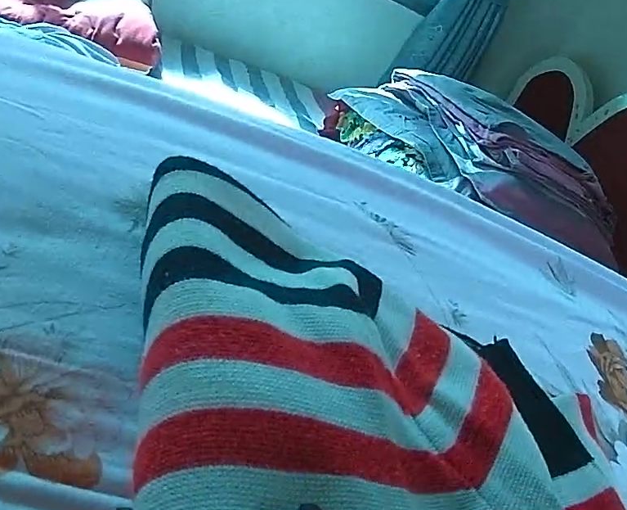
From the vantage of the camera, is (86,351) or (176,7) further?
(176,7)

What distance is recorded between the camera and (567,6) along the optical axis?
1.89 metres

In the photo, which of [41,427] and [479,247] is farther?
[479,247]

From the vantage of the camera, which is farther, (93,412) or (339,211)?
(339,211)

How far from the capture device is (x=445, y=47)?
1870 mm

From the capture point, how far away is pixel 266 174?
0.44 metres

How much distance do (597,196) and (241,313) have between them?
1250 millimetres

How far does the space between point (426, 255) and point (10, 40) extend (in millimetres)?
378

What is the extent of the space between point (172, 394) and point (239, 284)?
0.06 meters

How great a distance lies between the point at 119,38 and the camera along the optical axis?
1263 mm

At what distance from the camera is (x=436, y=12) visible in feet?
6.08

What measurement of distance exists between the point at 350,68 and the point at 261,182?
1.63m

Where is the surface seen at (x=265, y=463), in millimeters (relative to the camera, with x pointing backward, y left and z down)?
(-155, 12, 55)

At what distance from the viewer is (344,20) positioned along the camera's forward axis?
186.3 cm

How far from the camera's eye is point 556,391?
403 millimetres

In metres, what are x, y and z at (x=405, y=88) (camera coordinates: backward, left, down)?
(-1.459, -0.233, -0.413)

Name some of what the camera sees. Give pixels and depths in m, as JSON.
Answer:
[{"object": "dark red pillow", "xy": [63, 7], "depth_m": 1.335}]

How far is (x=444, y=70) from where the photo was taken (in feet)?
6.28
